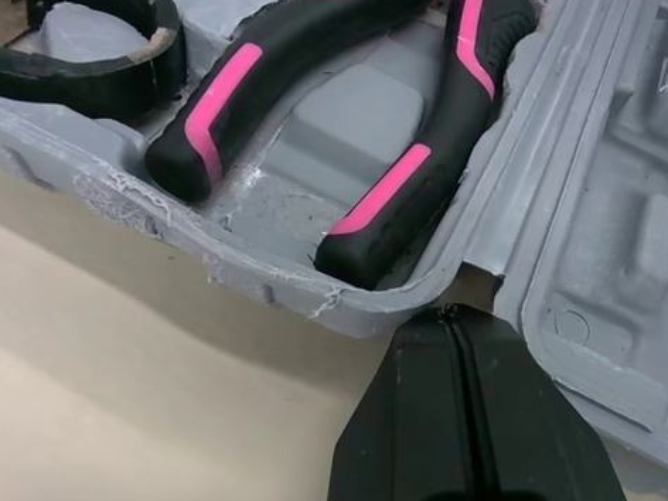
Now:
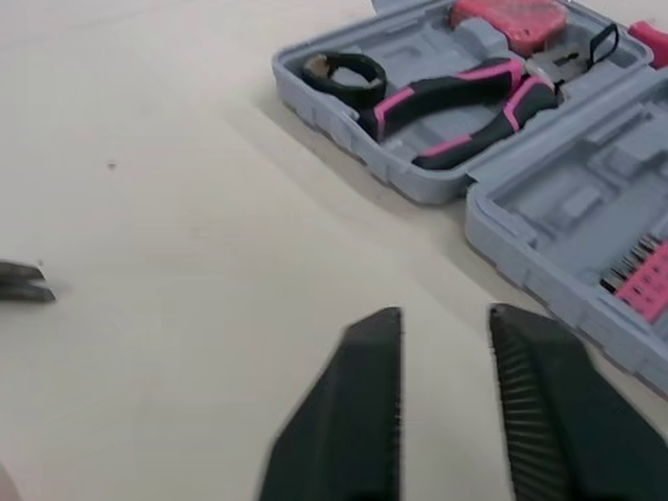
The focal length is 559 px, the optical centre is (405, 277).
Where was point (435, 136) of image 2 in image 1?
[332, 142]
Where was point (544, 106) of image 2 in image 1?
[517, 27]
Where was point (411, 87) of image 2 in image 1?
[248, 36]
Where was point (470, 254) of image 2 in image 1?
hidden
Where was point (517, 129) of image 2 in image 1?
[495, 95]
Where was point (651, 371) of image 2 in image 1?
out of view
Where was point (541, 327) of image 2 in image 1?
on the gripper
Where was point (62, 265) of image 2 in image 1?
out of view
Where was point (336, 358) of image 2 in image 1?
on the gripper
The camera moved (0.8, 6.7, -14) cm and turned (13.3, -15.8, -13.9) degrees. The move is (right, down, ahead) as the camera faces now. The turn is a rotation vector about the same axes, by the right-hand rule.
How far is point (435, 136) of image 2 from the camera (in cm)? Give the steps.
Match in image 1: (332, 142)
Lens distortion: small
With the camera's turn undone = (332, 142) rotated by (-13.3, 15.8, 13.9) degrees = (505, 279)
Parallax in y = 279 - 136 = 143 px
Pixels from centre = 279 - 277 = 2 px
Depth = (focal length · move down - pixels from centre · move ahead) / parallax = (559 · 6.7 - 2 · (-14)) / 143 = (3745.3 - (-28)) / 143 = 3773.3 / 143 = 26.4 cm
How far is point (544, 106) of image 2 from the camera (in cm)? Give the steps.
Match in image 1: (517, 27)
Lens distortion: small
With the camera's turn undone = (517, 27) rotated by (-13.3, 15.8, 13.9) degrees = (722, 205)
Parallax in x = 722 - 544 = 178 px
Pixels from centre = 722 - 405 = 317 px
Depth = (focal length · move right - pixels from centre · move ahead) / parallax = (559 · 0.8 - 317 · (-14)) / 178 = (447.2 - (-4438)) / 178 = 4885.2 / 178 = 27.4 cm
